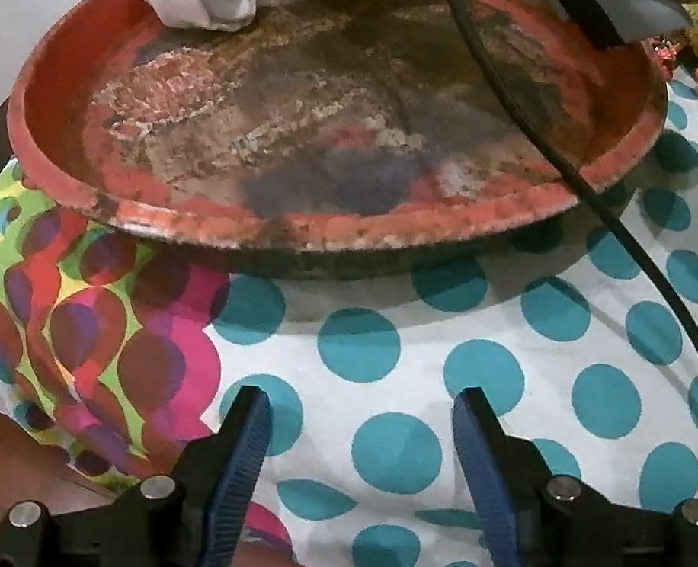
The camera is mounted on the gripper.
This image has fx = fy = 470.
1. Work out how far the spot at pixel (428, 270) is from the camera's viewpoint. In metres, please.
I'd estimate 0.15m.
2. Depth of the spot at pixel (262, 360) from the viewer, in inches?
I'd say 5in.
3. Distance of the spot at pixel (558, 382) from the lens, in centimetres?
The camera is 13cm from the spot at pixel (558, 382).
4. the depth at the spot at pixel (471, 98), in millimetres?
Roughly 200mm.
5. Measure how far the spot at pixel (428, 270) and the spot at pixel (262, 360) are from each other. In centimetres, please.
Roughly 6cm.
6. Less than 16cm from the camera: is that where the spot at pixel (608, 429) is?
yes
